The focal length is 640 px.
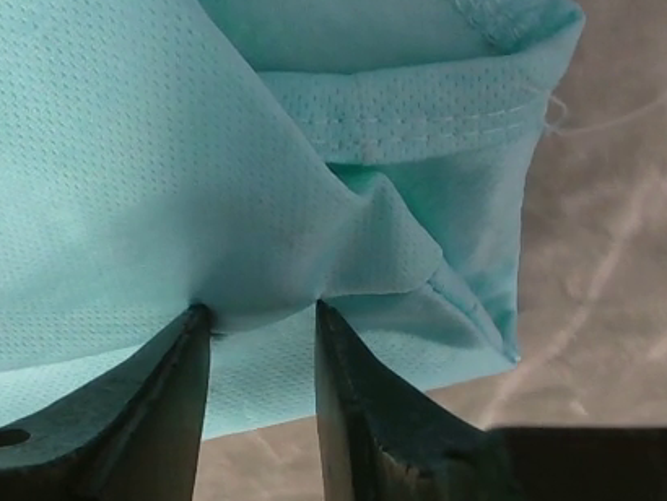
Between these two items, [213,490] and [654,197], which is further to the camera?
[213,490]

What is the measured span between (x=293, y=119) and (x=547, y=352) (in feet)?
0.334

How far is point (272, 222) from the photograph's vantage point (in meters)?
0.126

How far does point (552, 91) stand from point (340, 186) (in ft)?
0.141

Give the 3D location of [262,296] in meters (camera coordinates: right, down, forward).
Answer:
(-0.016, 0.010, 0.141)

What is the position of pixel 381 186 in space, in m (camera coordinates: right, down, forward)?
(0.009, -0.013, 0.126)

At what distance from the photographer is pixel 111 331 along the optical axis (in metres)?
0.144

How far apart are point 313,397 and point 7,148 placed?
9.2 centimetres

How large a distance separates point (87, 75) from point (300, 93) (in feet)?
0.121

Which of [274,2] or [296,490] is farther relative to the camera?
[296,490]

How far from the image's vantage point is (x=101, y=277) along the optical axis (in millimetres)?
133

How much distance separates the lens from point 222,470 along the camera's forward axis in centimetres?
20.1

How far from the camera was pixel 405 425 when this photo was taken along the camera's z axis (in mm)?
82

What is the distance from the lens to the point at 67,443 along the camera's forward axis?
2.81 inches

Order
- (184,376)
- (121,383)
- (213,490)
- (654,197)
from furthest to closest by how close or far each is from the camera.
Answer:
(213,490) → (654,197) → (184,376) → (121,383)

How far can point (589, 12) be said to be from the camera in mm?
112

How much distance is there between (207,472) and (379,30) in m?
0.149

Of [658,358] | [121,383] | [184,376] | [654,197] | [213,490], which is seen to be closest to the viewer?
[121,383]

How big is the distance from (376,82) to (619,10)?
43 mm

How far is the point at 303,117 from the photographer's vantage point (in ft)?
0.385

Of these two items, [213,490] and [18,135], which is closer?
[18,135]

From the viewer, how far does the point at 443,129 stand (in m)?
0.120

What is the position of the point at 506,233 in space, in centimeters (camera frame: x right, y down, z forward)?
(3.7, -0.4, 13.9)
